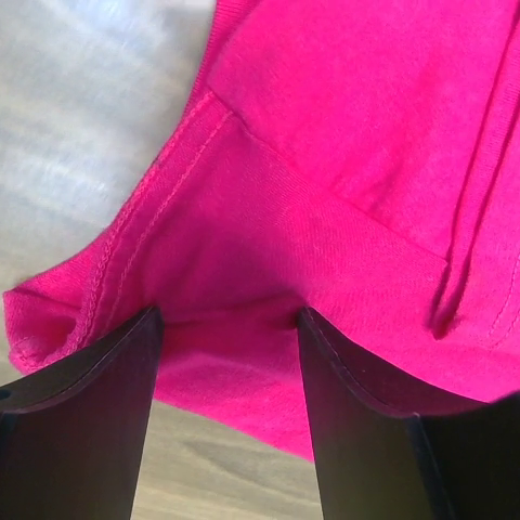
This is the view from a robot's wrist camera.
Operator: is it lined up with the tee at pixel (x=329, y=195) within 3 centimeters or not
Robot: no
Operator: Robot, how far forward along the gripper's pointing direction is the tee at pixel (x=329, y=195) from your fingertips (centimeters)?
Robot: 2.2 centimeters
